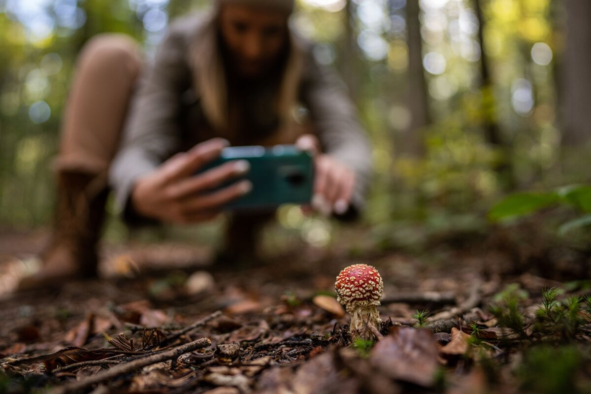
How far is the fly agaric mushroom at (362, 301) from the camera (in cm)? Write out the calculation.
Edges: (363, 263), (363, 337)
True size ≈ 4.4 cm
Size in the image = 337 − 263 = 74 px
Focal length ≈ 440 px
Distance = focal length × true size / size in the image = 440 × 4.4 / 74 = 26.2 cm
